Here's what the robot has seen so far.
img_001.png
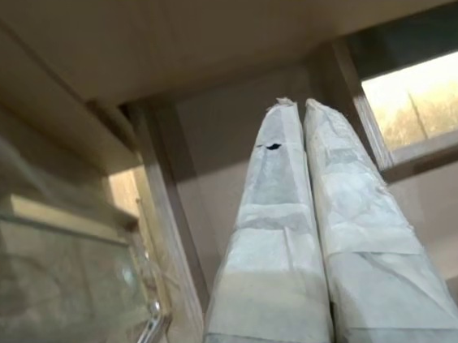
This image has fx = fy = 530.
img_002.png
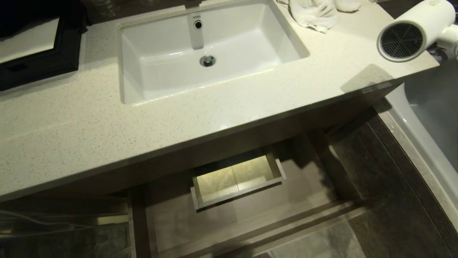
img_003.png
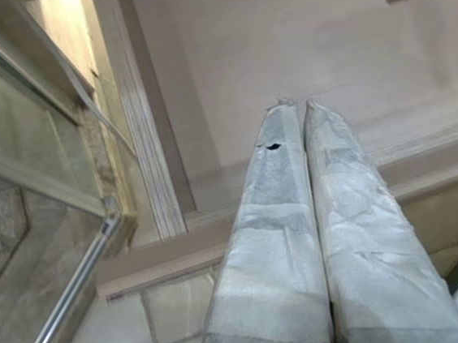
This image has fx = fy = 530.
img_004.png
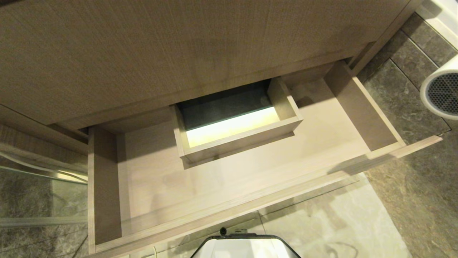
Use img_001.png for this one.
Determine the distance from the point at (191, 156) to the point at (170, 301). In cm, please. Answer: 32.0
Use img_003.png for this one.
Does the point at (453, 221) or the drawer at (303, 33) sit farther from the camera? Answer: point at (453, 221)
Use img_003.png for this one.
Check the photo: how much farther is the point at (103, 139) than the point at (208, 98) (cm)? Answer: 22.0
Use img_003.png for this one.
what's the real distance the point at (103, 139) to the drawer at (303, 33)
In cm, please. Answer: 32.3
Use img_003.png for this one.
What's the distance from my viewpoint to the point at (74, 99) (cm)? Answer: 66.2
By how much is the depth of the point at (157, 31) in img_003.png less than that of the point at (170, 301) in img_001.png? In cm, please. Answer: 44.7
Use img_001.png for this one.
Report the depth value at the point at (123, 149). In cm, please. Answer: 66.6
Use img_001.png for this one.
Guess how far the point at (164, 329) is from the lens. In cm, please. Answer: 90.2
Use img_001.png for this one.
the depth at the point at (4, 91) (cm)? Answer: 41.9
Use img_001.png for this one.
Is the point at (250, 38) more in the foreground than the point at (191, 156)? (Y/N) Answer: Y
